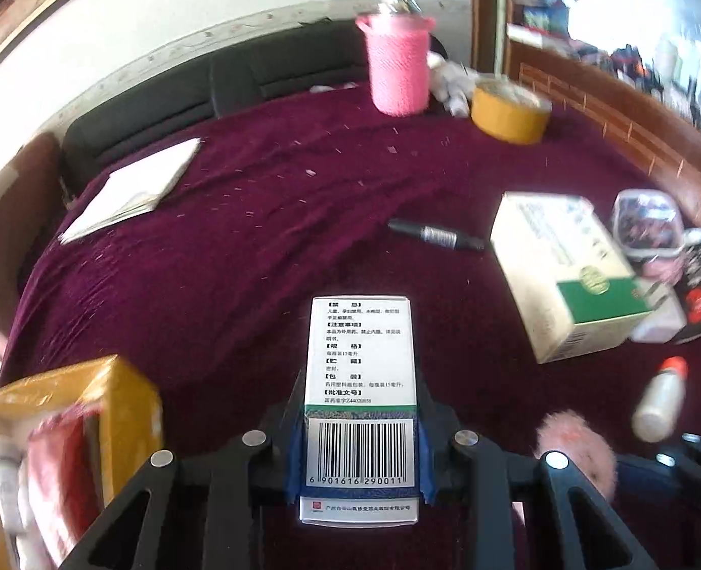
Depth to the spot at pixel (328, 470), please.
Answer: 8.1 centimetres.
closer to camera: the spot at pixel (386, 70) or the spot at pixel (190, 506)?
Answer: The spot at pixel (190, 506).
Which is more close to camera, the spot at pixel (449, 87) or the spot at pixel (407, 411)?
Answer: The spot at pixel (407, 411).
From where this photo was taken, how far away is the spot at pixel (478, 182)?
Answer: 25.9 centimetres.
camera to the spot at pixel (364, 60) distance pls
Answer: 109.8 centimetres.
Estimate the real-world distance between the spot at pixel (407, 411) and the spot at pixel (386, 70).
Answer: 41.1 centimetres.
